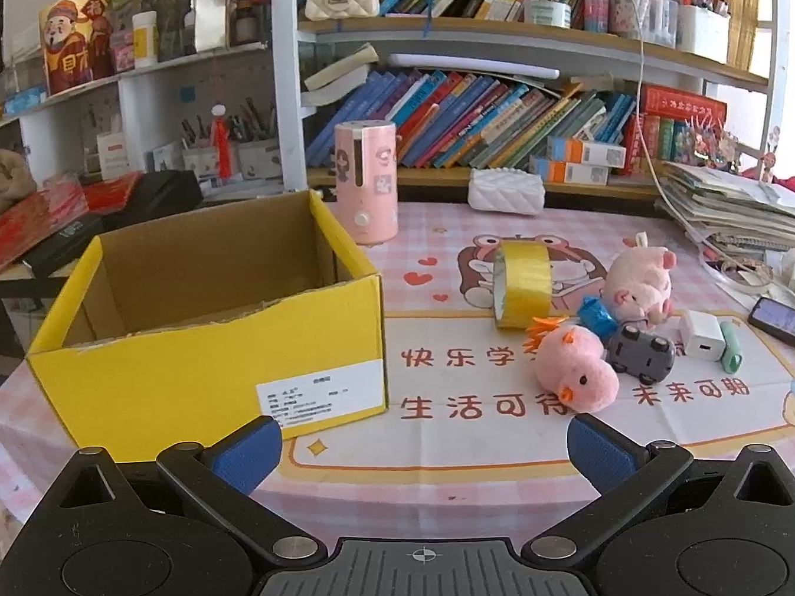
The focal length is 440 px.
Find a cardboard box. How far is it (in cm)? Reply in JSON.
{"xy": [189, 353], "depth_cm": 23.3}
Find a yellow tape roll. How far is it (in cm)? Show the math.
Pixel: (520, 268)
Endpoints: (522, 241), (522, 329)
Apparent span = 329 - 241 = 88 px
True span ~ 8.1 cm
Depth = focal length * true span / apparent span = 440 * 8.1 / 88 = 40.5 cm
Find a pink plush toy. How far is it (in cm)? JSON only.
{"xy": [635, 292], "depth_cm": 38.8}
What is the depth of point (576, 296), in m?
0.481
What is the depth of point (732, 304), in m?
0.472
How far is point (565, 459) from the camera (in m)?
0.288
